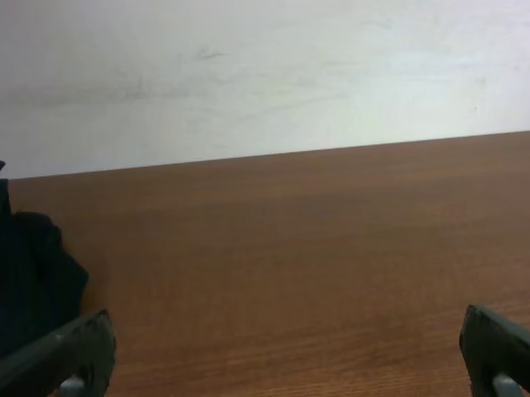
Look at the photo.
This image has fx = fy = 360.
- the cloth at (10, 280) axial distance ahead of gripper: 17 centimetres.
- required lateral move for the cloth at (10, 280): Left.
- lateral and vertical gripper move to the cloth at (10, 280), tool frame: Left by 24 centimetres, down by 12 centimetres.
